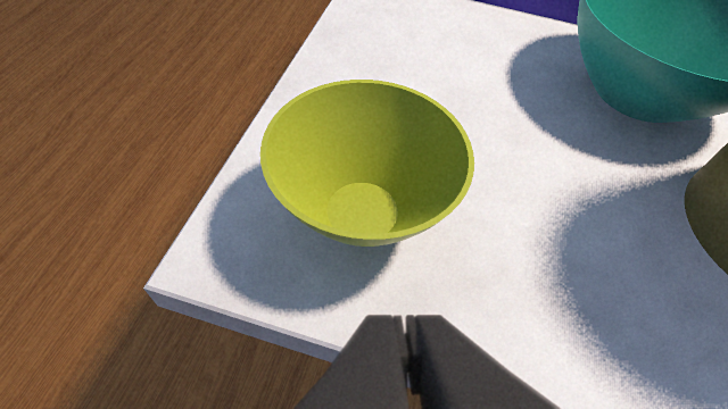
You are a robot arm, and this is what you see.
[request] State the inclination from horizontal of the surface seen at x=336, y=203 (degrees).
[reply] 1
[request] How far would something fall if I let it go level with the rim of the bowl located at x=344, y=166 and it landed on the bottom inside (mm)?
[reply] 60
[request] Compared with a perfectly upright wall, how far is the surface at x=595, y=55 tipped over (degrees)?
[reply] 25
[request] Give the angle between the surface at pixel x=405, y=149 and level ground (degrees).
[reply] 60
